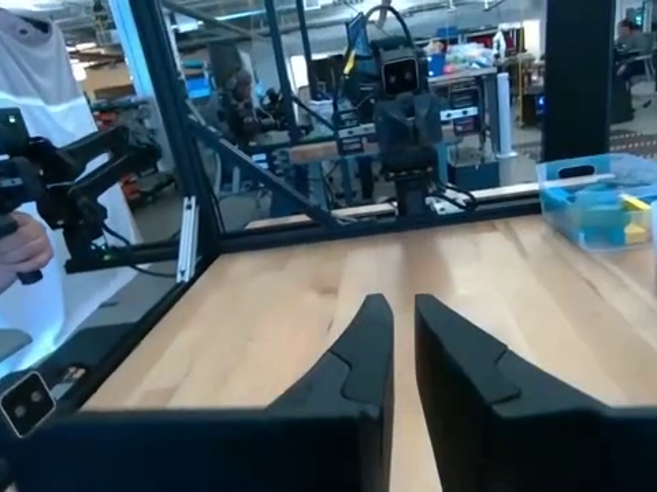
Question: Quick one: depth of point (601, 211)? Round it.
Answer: about 53 cm

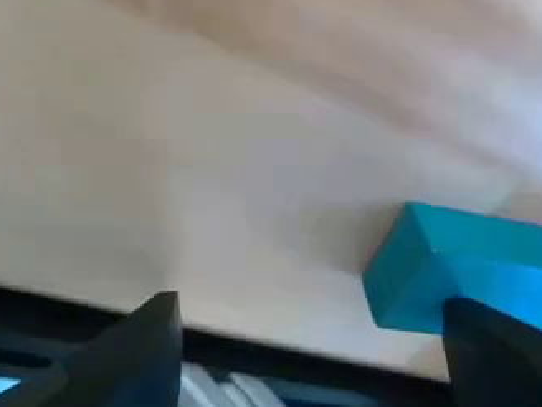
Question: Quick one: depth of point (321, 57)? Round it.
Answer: about 8 cm

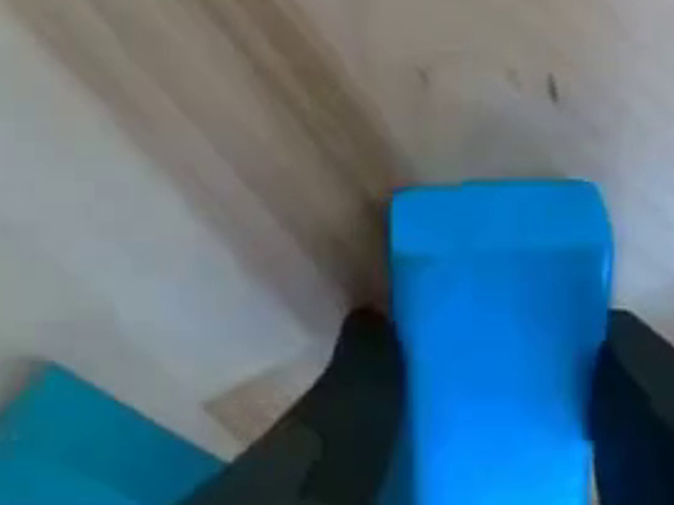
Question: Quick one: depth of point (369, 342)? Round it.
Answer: about 9 cm

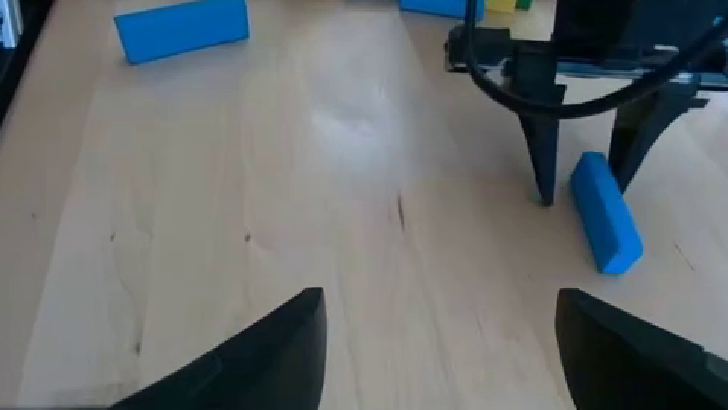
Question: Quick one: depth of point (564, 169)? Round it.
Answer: about 33 cm

